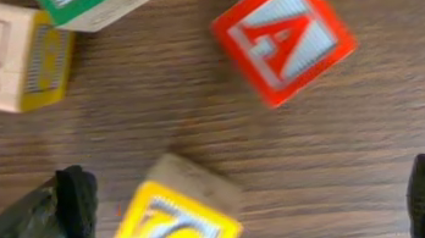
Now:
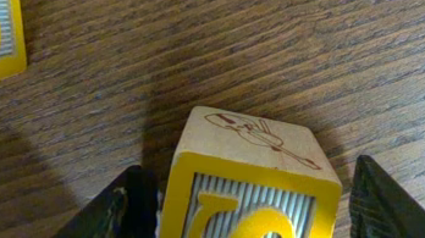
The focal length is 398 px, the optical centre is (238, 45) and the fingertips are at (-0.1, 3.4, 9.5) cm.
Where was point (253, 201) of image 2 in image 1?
[183, 223]
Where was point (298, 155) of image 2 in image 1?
[221, 202]
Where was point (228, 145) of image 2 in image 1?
[178, 184]
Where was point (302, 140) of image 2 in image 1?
[228, 194]
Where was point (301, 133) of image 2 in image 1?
[230, 189]
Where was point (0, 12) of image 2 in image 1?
[57, 61]
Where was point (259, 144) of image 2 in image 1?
[198, 189]
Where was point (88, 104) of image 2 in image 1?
[95, 133]
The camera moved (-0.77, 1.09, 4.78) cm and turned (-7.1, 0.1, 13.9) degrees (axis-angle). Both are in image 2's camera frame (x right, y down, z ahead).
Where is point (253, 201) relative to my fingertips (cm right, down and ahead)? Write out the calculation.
Same point in image 1: (183, 223)
Lens distortion: small
With the camera's turn undone = (183, 223) rotated by (7.1, -0.1, -13.9) degrees = (221, 175)
Parallax in x = 221 - 253 = -32 px
Pixels from centre = 221 - 238 = -17 px
Depth = (focal length * move right - pixels from centre * move ahead) / parallax = (398 * (-0.77) - (-17) * 4.78) / (-32) = (-306.46 - (-81.26)) / (-32) = -225.2 / (-32) = 7.0 cm
Right of the camera = (x - centre x) * depth / focal length = (253 - 238) * 7.0 / 398 = 0.3 cm
Down from the camera = (y - centre y) * depth / focal length = (201 - 45) * 7.0 / 398 = 2.7 cm
From the fingertips = (right, down, depth) - fingertips = (0.3, 2.7, 7.0) - (-0.1, 3.4, 9.5) = (0.4, -0.7, -2.5) cm
Between the fingers? maybe
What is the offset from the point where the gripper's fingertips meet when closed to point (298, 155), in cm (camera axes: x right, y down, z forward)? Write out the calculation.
Same point in image 1: (221, 202)
Lens distortion: small
With the camera's turn undone = (221, 202) rotated by (7.1, -0.1, -13.9) degrees = (252, 147)
Parallax in x = 252 - 298 = -46 px
Pixels from centre = 252 - 238 = 14 px
Depth = (focal length * move right - pixels from centre * move ahead) / parallax = (398 * (-0.77) - 14 * 4.78) / (-46) = (-306.46 - 66.92) / (-46) = -373.38 / (-46) = 8.1 cm
Right of the camera = (x - centre x) * depth / focal length = (298 - 238) * 8.1 / 398 = 1.2 cm
Down from the camera = (y - centre y) * depth / focal length = (155 - 45) * 8.1 / 398 = 2.2 cm
From the fingertips = (right, down, depth) - fingertips = (1.2, 2.2, 8.1) - (-0.1, 3.4, 9.5) = (1.3, -1.2, -1.4) cm
Between the fingers? maybe
